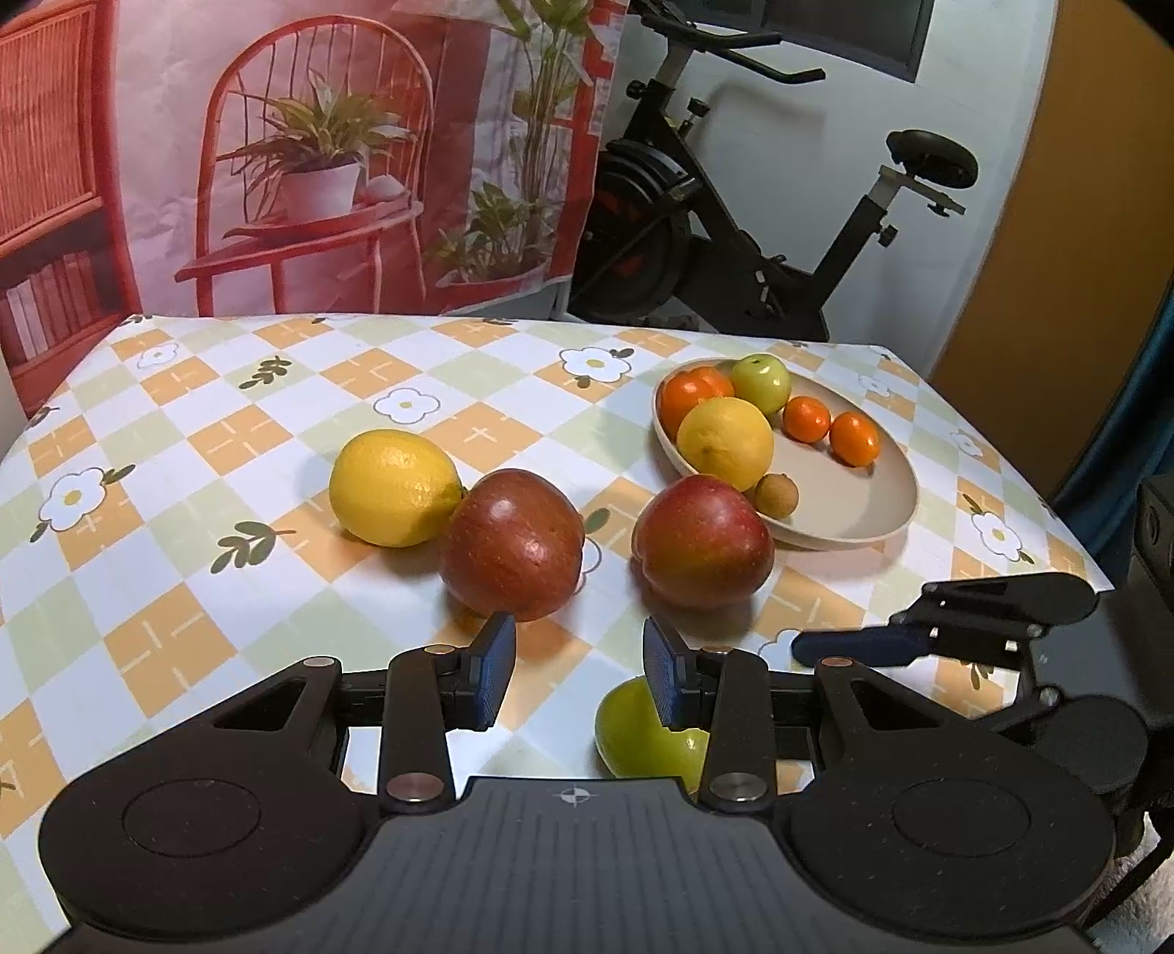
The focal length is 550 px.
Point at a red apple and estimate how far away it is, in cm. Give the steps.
Location: (703, 548)
Endpoints: (665, 489), (735, 601)
Apparent size = √((735 − 665)² + (601 − 489)²) = 132 px
True size ≈ 6.0 cm
Distance = focal length × true size ÷ apparent size = 550 × 6.0 ÷ 132 = 25.0 cm
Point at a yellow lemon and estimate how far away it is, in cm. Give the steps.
Location: (397, 492)
Endpoints: (366, 542), (419, 436)
Apparent size = √((419 − 366)² + (542 − 436)²) = 119 px
True size ≈ 5.5 cm
Distance = focal length × true size ÷ apparent size = 550 × 5.5 ÷ 119 = 25.4 cm
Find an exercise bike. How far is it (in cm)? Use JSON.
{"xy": [642, 256], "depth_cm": 131.6}
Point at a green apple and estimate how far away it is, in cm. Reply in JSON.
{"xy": [760, 379], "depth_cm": 37.6}
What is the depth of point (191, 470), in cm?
27.3
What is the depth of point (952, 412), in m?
0.51
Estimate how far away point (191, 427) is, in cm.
30.0
